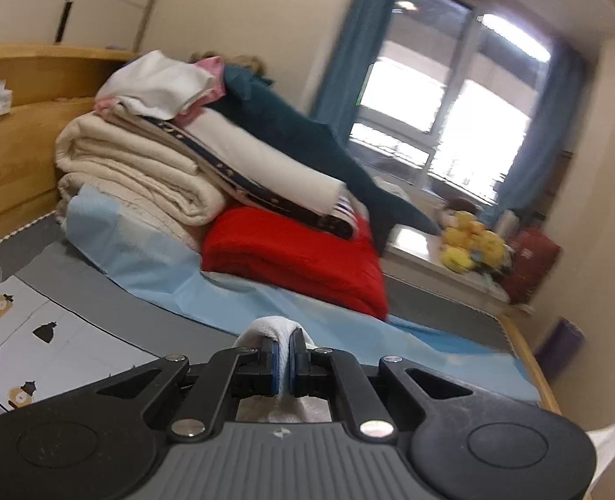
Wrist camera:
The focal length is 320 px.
Estimate the distance between the camera and point column 404, row 129. 2056 mm
Say how far the bed at pixel column 77, row 278 is from the red blanket at pixel column 297, row 257. 647 mm
how far is the light blue sheet at pixel column 224, row 295 from point column 166, row 125 in real life 535 mm
camera to the bed at pixel column 77, row 278 distance pls 755 mm
depth from camera for the red blanket at pixel column 297, row 257 862 mm
Estimate the distance that separates point column 505, row 23 and point column 404, row 129. 1231 mm
Okay, point column 505, row 23 versus point column 209, row 323: which one's closer to the camera? point column 209, row 323
